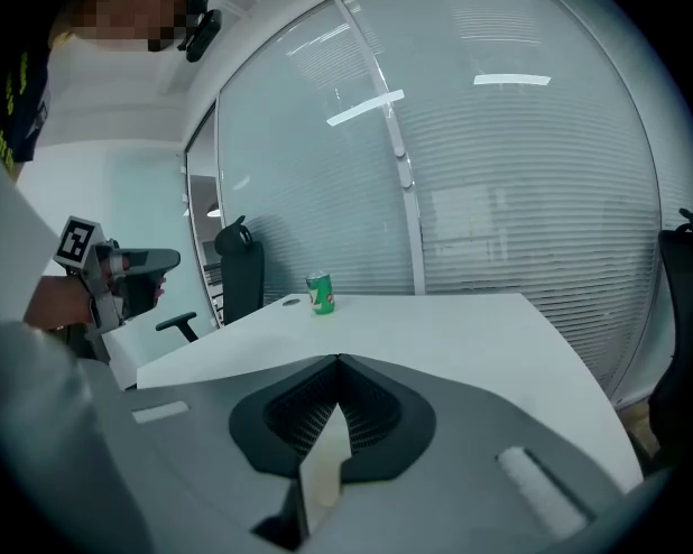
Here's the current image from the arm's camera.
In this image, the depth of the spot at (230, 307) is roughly 82.7 cm.
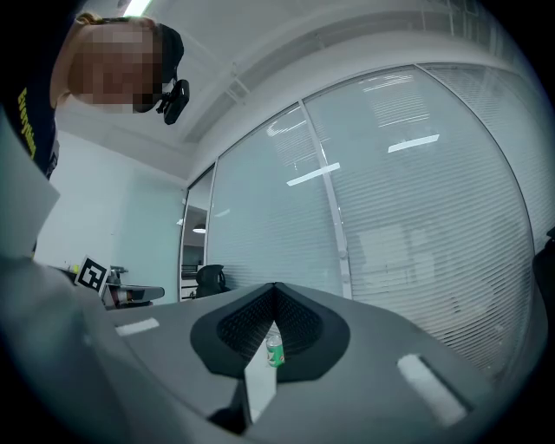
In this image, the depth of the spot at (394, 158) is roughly 44.8 cm.
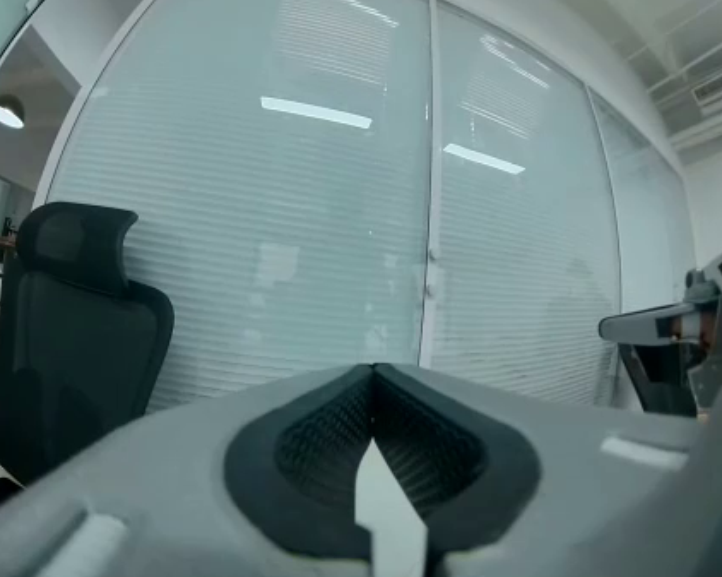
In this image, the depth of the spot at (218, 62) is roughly 52.7 cm.
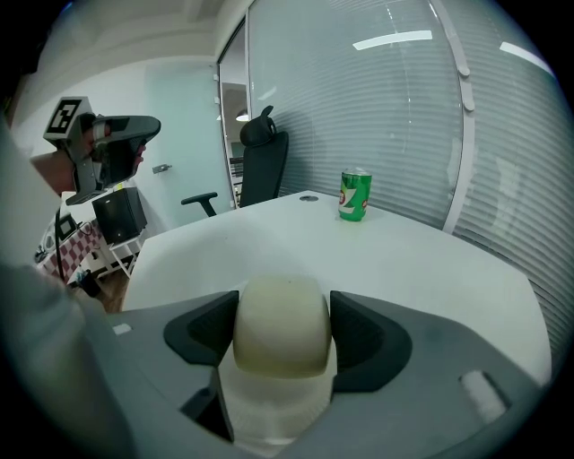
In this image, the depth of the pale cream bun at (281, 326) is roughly 6.1 cm.
